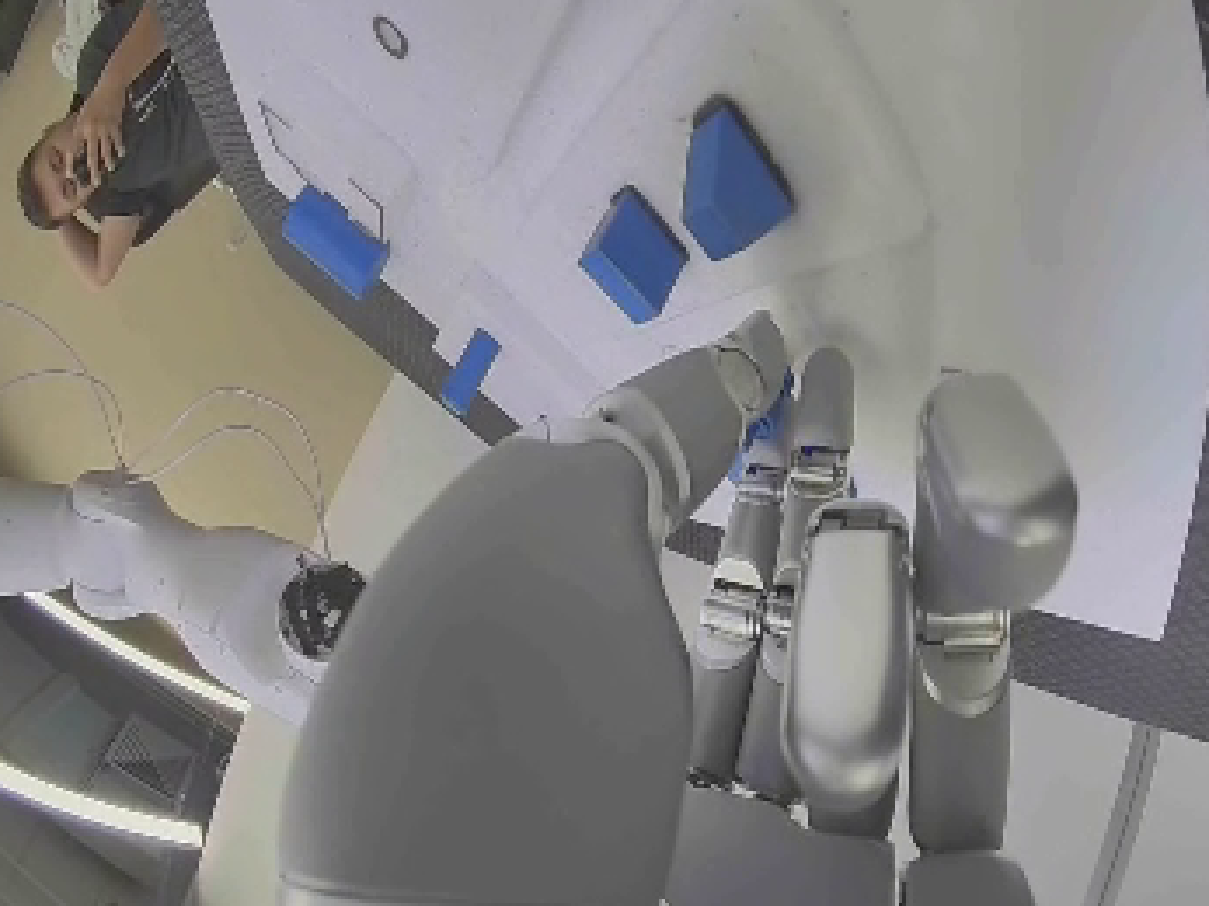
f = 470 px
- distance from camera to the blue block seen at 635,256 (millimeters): 104
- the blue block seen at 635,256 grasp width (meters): 0.02
